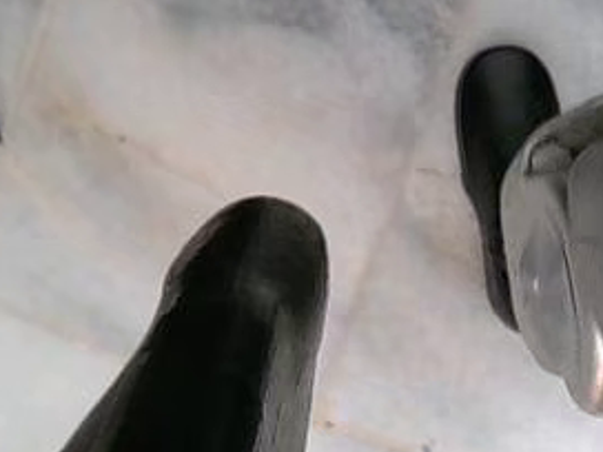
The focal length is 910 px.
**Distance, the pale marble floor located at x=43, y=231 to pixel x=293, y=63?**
215 mm

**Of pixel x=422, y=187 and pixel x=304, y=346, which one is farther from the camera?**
pixel x=422, y=187

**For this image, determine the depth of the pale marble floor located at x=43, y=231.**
667 mm

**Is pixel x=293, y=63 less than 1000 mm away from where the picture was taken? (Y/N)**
Y

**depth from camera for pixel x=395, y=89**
611 mm

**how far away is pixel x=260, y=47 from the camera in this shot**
621 mm

